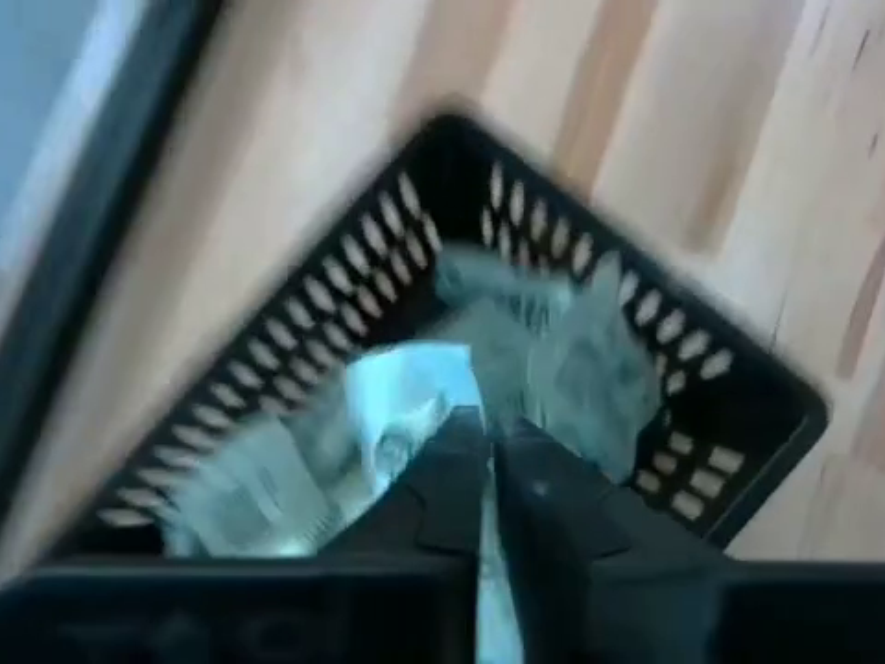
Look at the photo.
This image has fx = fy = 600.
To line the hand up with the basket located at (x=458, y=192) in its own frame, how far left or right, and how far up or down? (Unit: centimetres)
0.5 cm left, 3.7 cm up.
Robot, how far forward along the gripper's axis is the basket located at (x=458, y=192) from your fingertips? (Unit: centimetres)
Roughly 6.7 cm.
